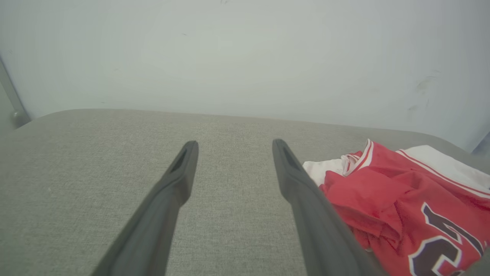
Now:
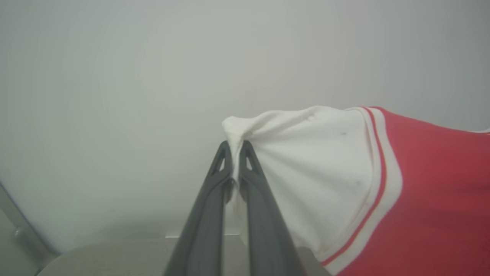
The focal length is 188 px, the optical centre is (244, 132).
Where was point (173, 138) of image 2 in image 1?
[147, 31]
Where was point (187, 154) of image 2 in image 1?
[160, 48]
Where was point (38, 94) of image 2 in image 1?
out of view
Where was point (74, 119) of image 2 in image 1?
[59, 10]
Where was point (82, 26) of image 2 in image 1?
out of view
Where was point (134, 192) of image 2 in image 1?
[113, 89]
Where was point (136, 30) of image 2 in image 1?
out of view
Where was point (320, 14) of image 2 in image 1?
out of view
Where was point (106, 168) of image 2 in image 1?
[88, 63]
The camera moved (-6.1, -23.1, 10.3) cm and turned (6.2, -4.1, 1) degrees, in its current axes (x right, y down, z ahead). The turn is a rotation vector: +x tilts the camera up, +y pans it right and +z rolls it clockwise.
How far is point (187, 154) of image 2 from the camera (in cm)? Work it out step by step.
In image 1: (160, 48)
Lens distortion: small
With the camera's turn undone = (160, 48) rotated by (-6.2, 4.1, -1) degrees = (177, 75)
Parallax in y = 75 - 154 = -79 px
Pixels from centre = 75 - 132 = -57 px
Depth = (focal length * move down - pixels from centre * move ahead) / parallax = (188 * (-23.1) - (-57) * 10.3) / (-79) = (-4342.8 - (-587.1)) / (-79) = -3755.7 / (-79) = 47.5 cm
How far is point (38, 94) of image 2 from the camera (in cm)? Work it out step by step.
In image 1: out of view, so can't triangulate
Depth by eye ≈ 39.8 cm
